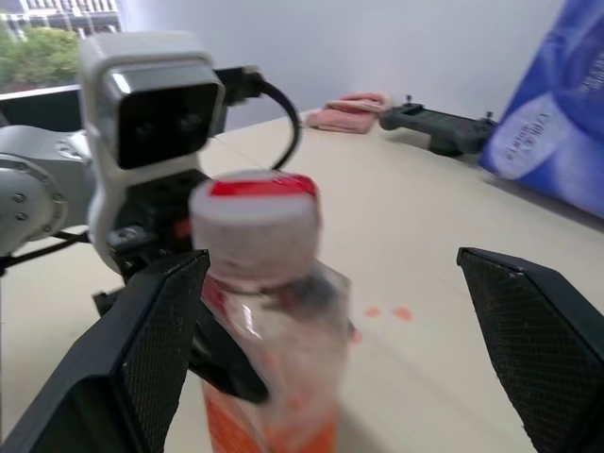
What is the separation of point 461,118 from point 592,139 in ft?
0.807

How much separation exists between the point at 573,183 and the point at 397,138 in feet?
1.164

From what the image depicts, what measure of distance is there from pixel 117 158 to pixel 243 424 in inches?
4.77

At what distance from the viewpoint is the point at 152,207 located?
16.5cm

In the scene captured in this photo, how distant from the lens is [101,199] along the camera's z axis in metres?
0.173

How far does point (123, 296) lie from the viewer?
7.2 centimetres

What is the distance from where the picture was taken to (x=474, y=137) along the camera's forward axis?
60.4cm

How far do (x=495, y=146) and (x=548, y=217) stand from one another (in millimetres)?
126

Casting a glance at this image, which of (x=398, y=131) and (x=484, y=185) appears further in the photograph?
(x=398, y=131)

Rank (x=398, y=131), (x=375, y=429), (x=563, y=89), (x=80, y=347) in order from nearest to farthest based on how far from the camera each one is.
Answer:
(x=80, y=347), (x=375, y=429), (x=563, y=89), (x=398, y=131)

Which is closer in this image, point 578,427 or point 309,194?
point 578,427

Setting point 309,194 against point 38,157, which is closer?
point 309,194

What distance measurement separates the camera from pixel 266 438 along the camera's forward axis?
0.145 m

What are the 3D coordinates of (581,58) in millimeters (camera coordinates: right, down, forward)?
(369, -220, 478)

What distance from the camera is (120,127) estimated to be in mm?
140

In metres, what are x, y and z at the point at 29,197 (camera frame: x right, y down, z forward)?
(-0.155, -0.017, 0.212)

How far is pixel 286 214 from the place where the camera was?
114 mm

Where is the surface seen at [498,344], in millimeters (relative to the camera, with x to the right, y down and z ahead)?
(45, 27, 82)

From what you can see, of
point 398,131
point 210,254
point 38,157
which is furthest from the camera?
point 398,131

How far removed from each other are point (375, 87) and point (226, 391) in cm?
87.3

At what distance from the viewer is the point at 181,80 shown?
142 millimetres

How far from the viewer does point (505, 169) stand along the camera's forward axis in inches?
21.01

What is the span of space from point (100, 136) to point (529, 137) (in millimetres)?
550
